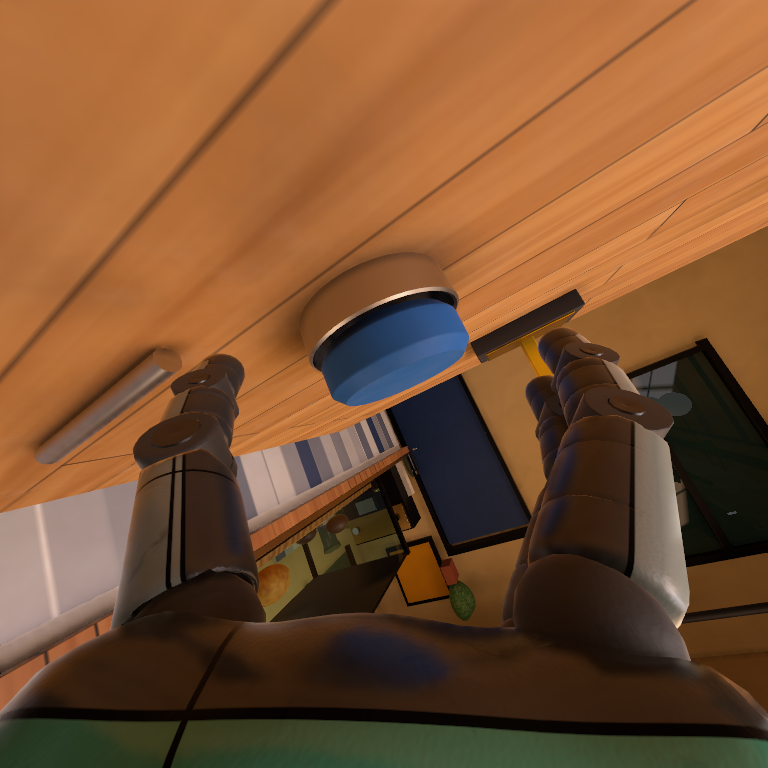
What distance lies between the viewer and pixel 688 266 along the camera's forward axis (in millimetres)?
2799

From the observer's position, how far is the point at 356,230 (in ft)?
0.47

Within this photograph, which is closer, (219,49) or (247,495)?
(219,49)

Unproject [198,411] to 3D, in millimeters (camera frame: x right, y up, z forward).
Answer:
(-58, -9, 88)

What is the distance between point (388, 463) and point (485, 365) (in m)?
1.89

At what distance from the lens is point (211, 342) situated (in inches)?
7.21

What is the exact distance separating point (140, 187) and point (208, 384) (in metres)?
0.07

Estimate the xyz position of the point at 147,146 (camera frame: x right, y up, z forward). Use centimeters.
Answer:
(-6.8, 6.8, 8.1)

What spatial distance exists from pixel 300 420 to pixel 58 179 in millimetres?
487

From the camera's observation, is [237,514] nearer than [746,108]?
Yes

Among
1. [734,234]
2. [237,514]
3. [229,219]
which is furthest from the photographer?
[734,234]

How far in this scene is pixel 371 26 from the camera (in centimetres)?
7.6

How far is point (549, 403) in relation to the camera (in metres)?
0.11

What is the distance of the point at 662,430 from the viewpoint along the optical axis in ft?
0.20

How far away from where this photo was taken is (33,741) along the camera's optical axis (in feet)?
0.08

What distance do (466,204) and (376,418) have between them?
2.58 m

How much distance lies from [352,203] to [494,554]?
13.554 feet

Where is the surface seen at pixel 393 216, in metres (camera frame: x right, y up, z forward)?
(0.005, 0.086, 0.145)

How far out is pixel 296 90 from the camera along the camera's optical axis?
8.2 centimetres

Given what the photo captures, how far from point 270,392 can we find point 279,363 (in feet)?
0.26

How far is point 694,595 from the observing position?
8.900 ft

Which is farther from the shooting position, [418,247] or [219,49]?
[418,247]

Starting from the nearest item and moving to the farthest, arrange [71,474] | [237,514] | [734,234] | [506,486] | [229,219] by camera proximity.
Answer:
[237,514] < [229,219] < [71,474] < [734,234] < [506,486]
